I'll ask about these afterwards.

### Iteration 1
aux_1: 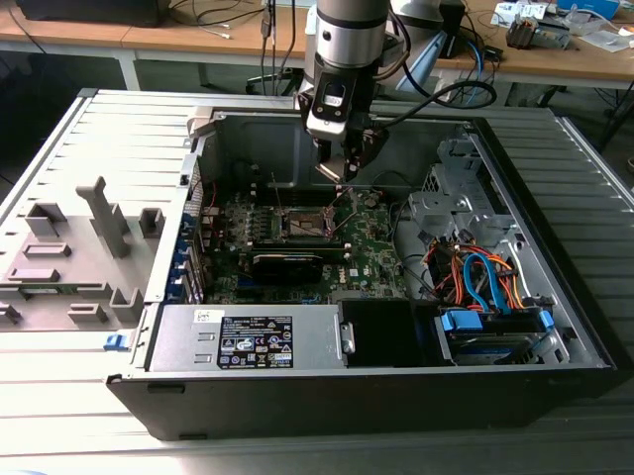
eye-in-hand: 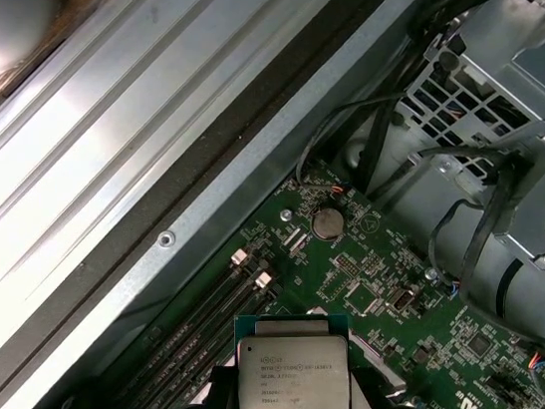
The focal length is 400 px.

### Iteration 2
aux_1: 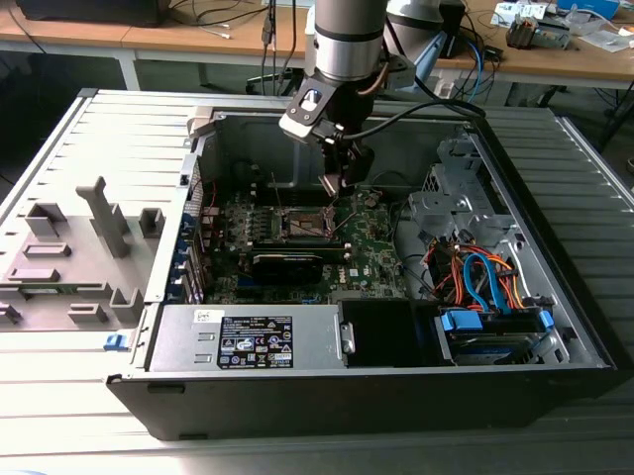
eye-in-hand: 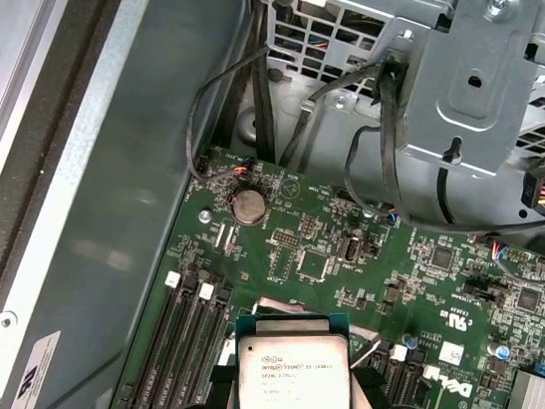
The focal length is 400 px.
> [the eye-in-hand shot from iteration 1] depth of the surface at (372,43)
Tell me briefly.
4.7 inches, roughly.
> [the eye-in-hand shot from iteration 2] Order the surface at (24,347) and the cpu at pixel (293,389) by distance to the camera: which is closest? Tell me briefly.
The nearer one is the surface at (24,347).
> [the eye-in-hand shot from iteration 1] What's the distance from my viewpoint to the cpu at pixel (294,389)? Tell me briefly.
Estimated at 5.4 inches.
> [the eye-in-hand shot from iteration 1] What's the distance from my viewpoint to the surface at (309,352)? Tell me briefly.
It's roughly 5.5 inches from the lens.
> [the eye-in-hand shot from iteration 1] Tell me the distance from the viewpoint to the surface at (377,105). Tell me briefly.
11.1 inches, roughly.
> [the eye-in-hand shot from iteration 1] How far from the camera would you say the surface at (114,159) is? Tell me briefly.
About 11.4 inches from the camera.
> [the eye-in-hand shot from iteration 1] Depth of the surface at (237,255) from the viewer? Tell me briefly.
Depth: 9.9 inches.
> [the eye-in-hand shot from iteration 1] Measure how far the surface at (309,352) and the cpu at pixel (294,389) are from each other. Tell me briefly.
Best guess: 0.5 inches.
